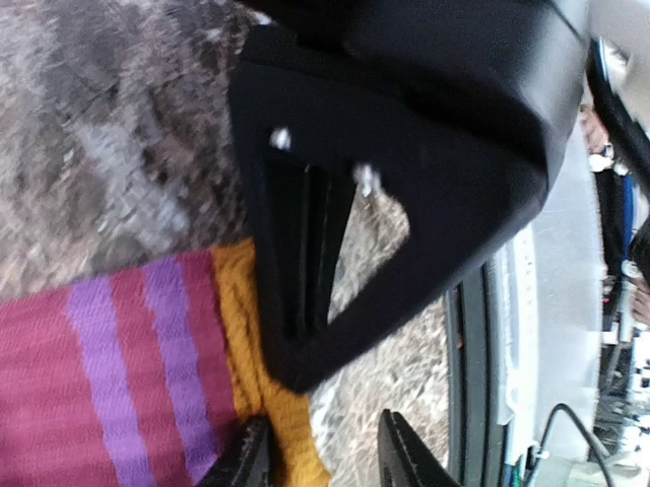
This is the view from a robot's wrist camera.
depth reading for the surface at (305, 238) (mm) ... 89
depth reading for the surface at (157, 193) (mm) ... 85
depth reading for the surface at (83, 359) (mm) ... 66
